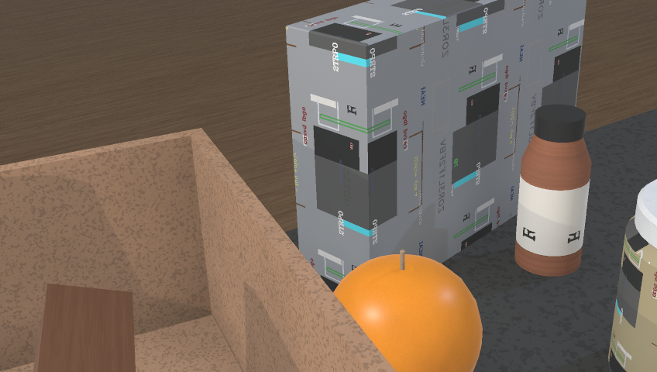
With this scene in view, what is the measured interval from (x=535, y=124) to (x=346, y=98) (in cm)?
12.7

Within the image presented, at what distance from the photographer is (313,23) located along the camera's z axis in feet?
1.56

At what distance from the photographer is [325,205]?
1.662 feet

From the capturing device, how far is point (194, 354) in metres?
0.47

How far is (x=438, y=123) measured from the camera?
19.90 inches

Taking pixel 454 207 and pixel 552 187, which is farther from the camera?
pixel 454 207

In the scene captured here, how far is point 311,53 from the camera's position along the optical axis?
0.47m

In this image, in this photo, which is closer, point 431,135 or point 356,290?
point 356,290

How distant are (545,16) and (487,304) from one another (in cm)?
19.6

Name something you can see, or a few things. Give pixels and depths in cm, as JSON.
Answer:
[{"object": "box", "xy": [419, 121], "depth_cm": 49.0}, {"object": "bottle", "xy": [553, 193], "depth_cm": 51.1}]

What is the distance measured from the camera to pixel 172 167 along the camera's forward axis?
1.503 ft

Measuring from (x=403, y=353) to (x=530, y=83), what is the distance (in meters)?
0.25

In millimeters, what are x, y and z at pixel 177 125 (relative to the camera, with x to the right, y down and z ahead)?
(-450, -181, 2501)

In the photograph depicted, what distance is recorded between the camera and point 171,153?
1.492ft

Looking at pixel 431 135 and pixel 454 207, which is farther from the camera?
pixel 454 207

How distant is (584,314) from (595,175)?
0.20 meters

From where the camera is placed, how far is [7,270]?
0.44 m

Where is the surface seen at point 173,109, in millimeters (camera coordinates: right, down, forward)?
(-483, -237, 2618)
